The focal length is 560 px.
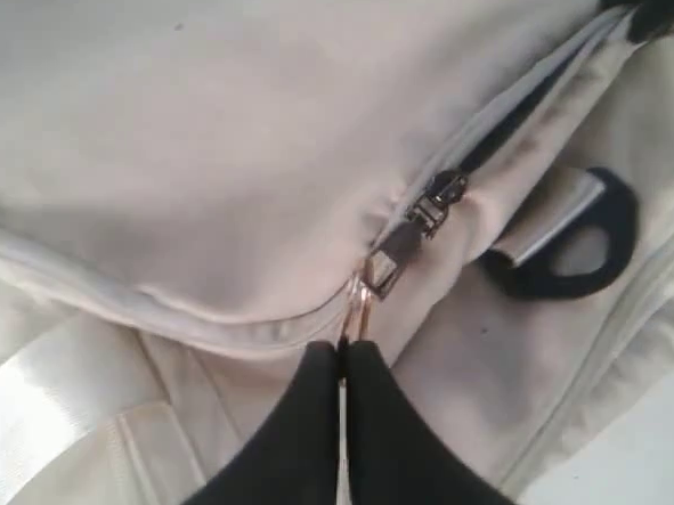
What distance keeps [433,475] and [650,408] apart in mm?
261

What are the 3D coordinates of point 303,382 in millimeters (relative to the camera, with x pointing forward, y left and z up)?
(98, 6, -22)

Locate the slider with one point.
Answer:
[437,203]

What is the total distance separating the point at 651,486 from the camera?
28.1 cm

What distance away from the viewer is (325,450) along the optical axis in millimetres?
79

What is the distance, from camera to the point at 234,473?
72 millimetres

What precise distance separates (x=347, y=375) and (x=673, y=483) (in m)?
0.259

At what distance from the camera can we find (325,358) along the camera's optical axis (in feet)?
0.348

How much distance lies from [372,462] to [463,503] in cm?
1.4

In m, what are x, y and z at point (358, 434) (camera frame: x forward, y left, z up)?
(0.084, -0.003, -0.027)

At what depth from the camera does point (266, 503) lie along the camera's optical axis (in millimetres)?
65

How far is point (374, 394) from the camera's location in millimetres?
93

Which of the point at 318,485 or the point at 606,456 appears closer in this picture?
the point at 318,485

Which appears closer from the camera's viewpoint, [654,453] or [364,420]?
[364,420]

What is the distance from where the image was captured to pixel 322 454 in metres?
0.078

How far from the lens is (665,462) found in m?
0.282

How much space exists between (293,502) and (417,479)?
16 mm
